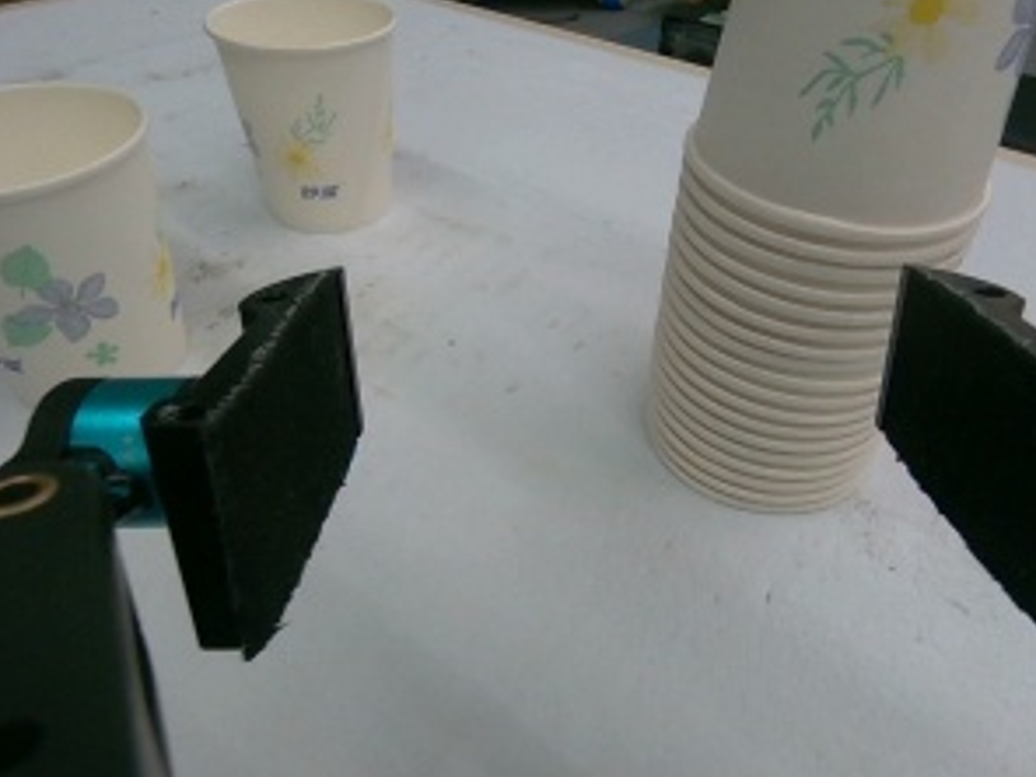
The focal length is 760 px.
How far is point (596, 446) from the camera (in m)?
0.235
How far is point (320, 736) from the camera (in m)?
0.164
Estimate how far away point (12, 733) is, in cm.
4.6
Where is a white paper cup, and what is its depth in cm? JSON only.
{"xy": [316, 82], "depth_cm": 27.4}
